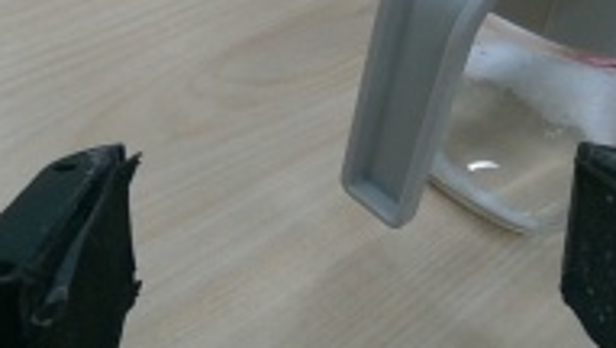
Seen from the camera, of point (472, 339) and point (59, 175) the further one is point (472, 339).
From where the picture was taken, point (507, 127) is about 24 cm away.
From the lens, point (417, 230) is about 21 cm away.
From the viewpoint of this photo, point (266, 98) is 24 cm away.
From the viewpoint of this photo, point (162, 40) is 26 cm away.
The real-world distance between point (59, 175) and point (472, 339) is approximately 13 cm.
